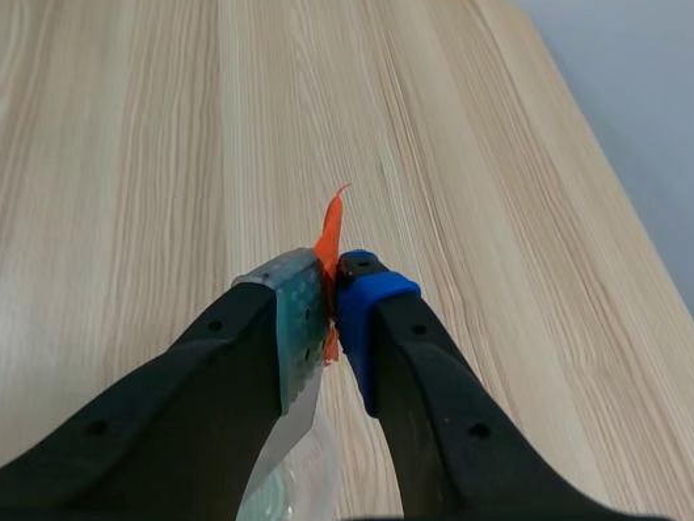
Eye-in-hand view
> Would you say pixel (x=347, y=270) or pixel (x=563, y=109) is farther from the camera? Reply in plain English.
Comparing pixel (x=563, y=109) and pixel (x=347, y=270), the more distant object is pixel (x=563, y=109).
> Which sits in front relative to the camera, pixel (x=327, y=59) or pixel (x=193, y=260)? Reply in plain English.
Of pixel (x=327, y=59) and pixel (x=193, y=260), nearest the camera position is pixel (x=193, y=260).
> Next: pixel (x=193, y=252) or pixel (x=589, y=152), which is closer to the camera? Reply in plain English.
When pixel (x=193, y=252) and pixel (x=589, y=152) are compared by distance to the camera, the closer is pixel (x=193, y=252).
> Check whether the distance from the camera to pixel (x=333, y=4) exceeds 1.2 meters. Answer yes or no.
No.
